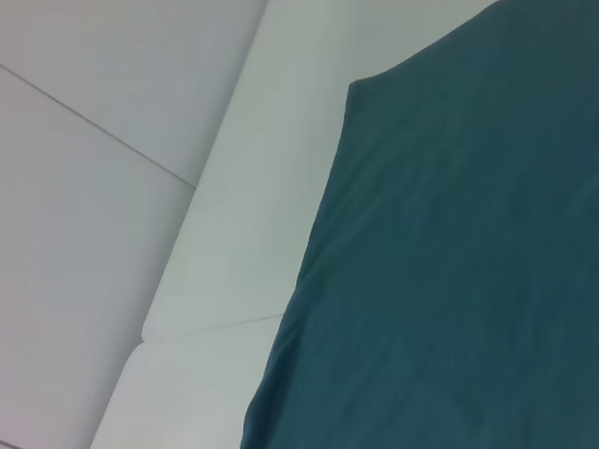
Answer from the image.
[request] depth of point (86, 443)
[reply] In this image, the depth of point (86, 443) is roughly 88.5 cm.
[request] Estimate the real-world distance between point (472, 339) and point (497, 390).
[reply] The straight-line distance between point (472, 339) and point (497, 390) is 4.4 cm.
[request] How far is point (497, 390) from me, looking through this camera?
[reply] Point (497, 390) is at a depth of 44.8 cm.
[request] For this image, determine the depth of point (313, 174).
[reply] As far as I can tell, point (313, 174) is 77.6 cm from the camera.
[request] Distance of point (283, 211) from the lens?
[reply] Point (283, 211) sits 78.7 cm from the camera.
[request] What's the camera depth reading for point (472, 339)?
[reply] The estimated depth of point (472, 339) from the camera is 48.4 cm.
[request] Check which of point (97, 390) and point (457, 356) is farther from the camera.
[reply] Comparing how far point (97, 390) and point (457, 356) are from the camera, the farther is point (97, 390).
